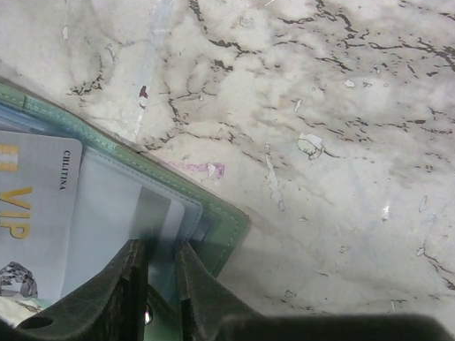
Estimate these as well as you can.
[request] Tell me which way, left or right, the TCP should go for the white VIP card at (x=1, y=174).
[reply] Left.
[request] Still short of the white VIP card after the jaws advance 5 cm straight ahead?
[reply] No.
